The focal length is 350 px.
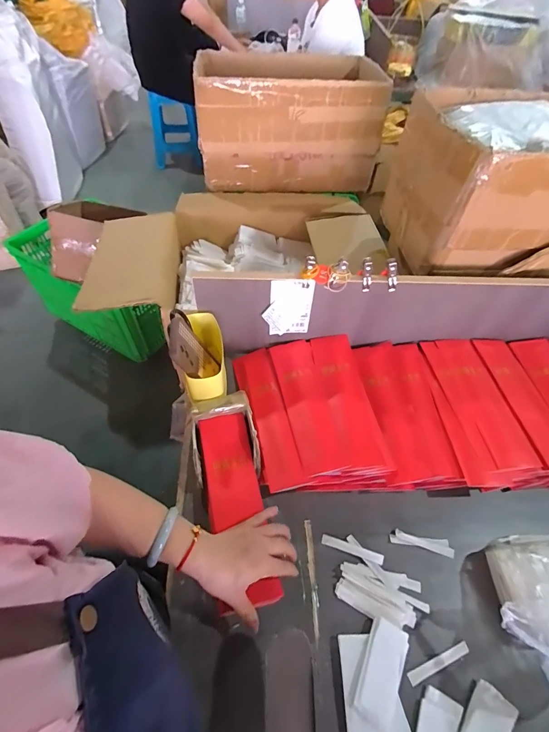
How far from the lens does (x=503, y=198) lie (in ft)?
1.794

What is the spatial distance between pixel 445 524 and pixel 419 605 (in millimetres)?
131

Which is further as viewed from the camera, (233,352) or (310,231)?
(310,231)

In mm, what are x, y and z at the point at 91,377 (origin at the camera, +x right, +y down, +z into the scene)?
(-731, 46, 1390)

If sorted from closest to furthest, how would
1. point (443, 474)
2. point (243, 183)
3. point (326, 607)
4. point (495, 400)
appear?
1. point (326, 607)
2. point (443, 474)
3. point (495, 400)
4. point (243, 183)

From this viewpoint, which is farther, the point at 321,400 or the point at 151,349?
the point at 151,349

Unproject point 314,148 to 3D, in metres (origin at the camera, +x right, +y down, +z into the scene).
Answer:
(0.116, -0.627, 1.004)

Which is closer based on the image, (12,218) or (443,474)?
(443,474)

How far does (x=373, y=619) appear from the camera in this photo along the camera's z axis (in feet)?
1.543

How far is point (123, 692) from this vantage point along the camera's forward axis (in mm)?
237

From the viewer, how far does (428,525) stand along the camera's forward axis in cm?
55.7

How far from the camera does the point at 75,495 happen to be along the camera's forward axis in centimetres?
33.2

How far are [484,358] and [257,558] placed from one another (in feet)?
1.898

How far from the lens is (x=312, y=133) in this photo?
0.972m

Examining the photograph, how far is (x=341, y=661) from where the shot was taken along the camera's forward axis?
43.4cm

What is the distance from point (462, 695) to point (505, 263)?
0.673 m

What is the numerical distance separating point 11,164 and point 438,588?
254.6 centimetres

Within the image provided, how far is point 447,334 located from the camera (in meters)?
0.723

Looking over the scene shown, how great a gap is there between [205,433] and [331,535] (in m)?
0.262

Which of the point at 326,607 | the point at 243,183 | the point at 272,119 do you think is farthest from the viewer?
the point at 243,183

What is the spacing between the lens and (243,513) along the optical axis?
0.512 m

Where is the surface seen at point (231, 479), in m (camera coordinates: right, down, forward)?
(-0.069, 0.182, 0.557)

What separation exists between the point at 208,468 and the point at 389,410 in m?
0.327
